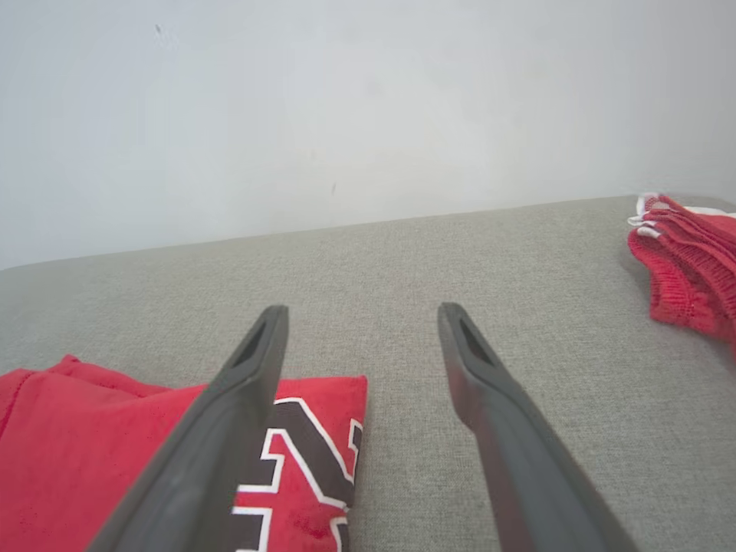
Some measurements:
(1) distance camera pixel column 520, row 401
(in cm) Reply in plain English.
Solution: The distance between the lens and pixel column 520, row 401 is 7.5 cm.
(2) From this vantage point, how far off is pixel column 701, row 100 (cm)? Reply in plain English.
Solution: Pixel column 701, row 100 sits 47.4 cm from the camera.
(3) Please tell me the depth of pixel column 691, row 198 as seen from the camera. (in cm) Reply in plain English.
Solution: Pixel column 691, row 198 is at a depth of 40.2 cm.
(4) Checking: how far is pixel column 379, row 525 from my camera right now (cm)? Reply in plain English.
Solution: Relative to the camera, pixel column 379, row 525 sits at a depth of 15.8 cm.
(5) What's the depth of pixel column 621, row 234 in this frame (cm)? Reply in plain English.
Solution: Judging by eye, pixel column 621, row 234 is 32.7 cm from the camera.
